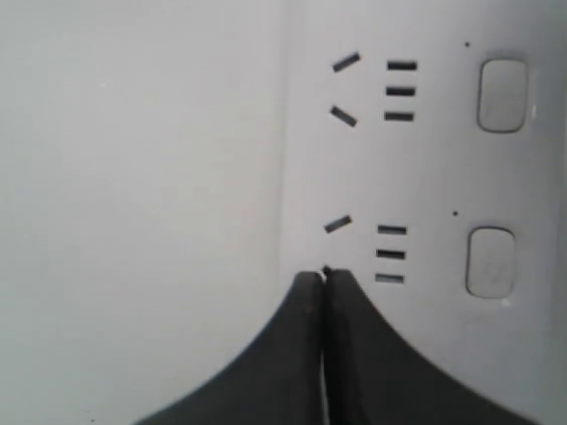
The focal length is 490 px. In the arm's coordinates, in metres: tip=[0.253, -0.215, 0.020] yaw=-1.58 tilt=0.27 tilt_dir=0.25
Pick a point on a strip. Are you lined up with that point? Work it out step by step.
Strip: at (432, 169)
Going straight down, the gripper lands at: (333, 283)
Offset right in the image ~ 0.027 m
Offset up in the image ~ 0.038 m
Image right, in the arm's axes = (cos(yaw), sin(yaw)) = (cos(-1.58), sin(-1.58)) = (-0.009, -1.000)
Image up, in the arm's axes = (-sin(yaw), cos(yaw)) = (1.000, -0.009)
Move = offset right * image right + offset up * image up = 0.027 * (-0.009, -1.000) + 0.038 * (1.000, -0.009) = (0.038, -0.027) m
Target = tip + move = (0.253, -0.215) + (0.038, -0.027) = (0.291, -0.242) m
Length of the move = sqrt(0.038**2 + (-0.027)**2) = 0.047 m
Lined up (within 0.02 m)? 0.047 >= 0.02, so no
